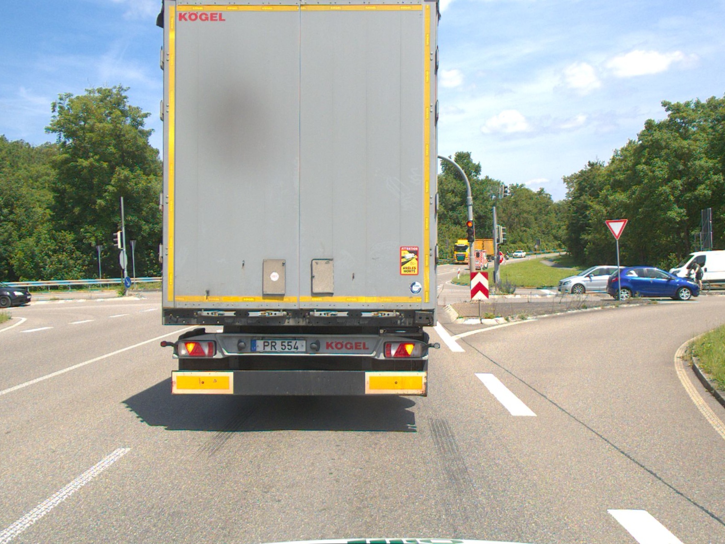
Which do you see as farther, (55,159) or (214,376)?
(55,159)

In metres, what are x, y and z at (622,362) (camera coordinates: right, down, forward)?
(4.25, 1.41, 11.92)

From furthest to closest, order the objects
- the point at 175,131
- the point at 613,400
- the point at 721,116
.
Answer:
the point at 721,116
the point at 613,400
the point at 175,131

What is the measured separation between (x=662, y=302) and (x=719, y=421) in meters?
22.2

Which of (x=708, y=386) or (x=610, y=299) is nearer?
(x=708, y=386)

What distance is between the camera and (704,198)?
4917 cm

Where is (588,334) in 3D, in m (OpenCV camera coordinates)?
(5.15, 1.36, 16.65)

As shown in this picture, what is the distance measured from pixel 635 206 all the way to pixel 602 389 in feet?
154

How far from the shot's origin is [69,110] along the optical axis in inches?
2126

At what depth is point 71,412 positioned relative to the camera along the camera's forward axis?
7835mm

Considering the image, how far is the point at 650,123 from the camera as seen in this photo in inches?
2082

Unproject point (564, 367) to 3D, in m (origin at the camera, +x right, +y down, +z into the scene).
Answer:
(3.13, 1.41, 11.32)

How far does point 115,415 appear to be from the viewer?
776 cm

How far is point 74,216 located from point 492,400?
5266cm

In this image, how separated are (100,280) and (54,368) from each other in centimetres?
4309

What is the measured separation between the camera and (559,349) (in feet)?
45.4

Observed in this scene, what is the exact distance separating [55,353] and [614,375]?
9.97 meters

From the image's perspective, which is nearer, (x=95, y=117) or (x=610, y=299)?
(x=610, y=299)

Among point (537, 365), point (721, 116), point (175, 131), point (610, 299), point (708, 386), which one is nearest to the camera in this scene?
point (175, 131)

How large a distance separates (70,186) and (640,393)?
52.8 meters

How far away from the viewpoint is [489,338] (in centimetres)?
1611

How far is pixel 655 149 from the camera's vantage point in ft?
176

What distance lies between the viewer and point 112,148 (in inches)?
2292
